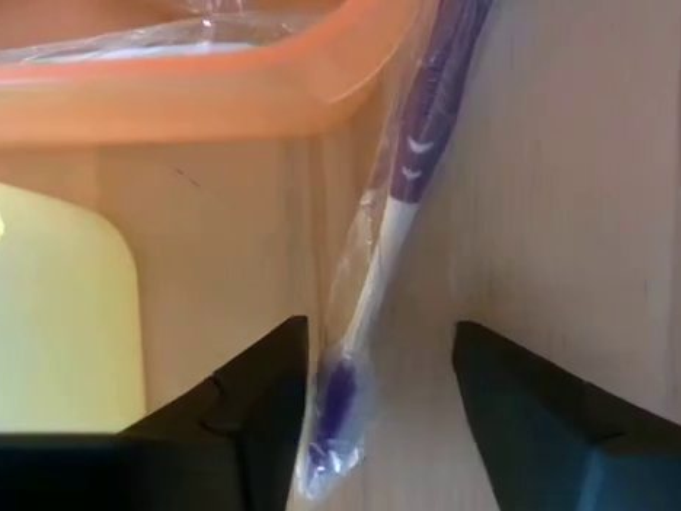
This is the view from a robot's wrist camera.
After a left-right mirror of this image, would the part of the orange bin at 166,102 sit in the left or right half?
right
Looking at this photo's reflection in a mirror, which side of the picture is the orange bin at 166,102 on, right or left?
right
